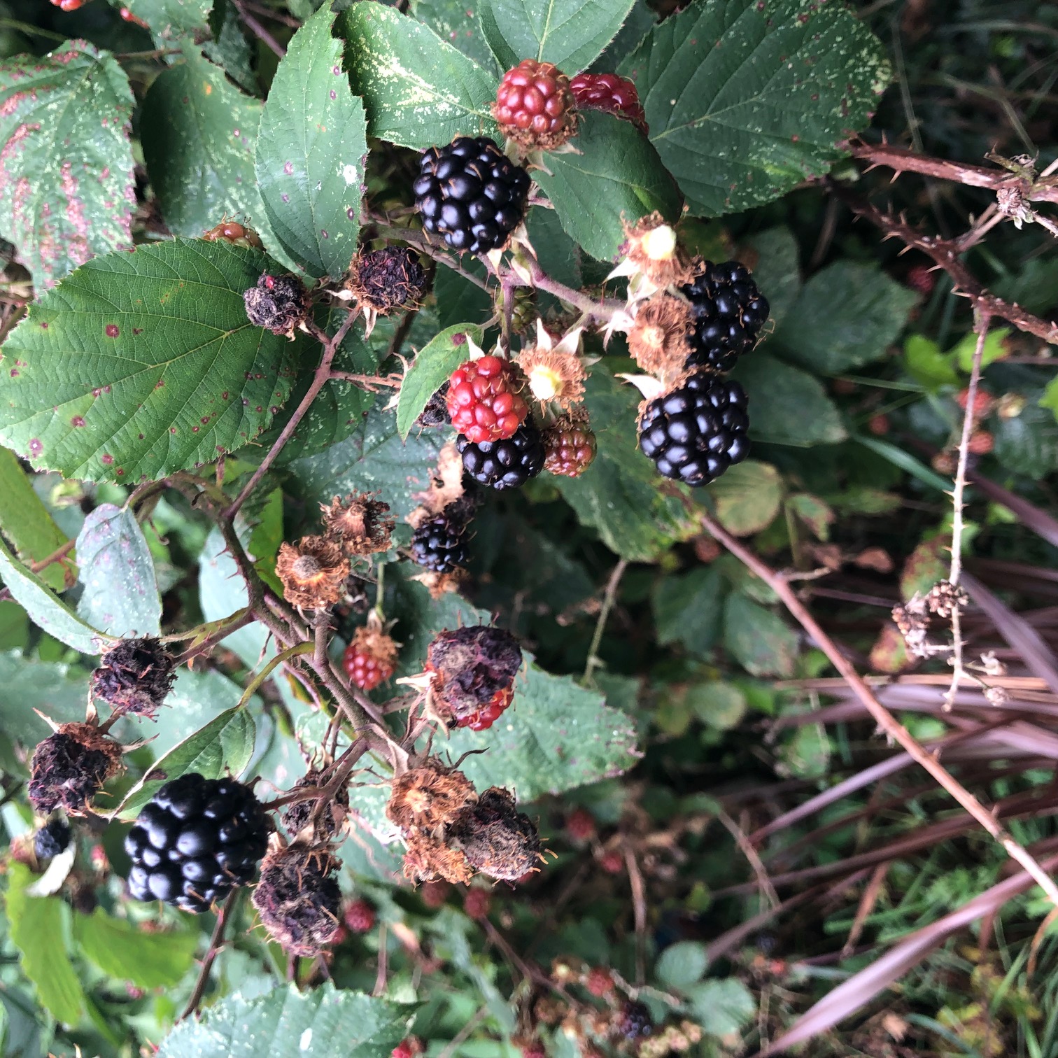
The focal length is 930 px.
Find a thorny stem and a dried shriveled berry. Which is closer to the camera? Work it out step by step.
Thorny stem: at (960, 506), depth: about 17.3 cm
Dried shriveled berry: at (299, 898), depth: about 13.1 cm
Compare the depths: 13.1 < 17.3
Closer: dried shriveled berry
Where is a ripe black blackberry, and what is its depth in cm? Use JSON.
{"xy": [196, 842], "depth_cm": 12.3}
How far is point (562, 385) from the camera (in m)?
0.134
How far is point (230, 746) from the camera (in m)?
0.146
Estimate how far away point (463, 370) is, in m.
0.128
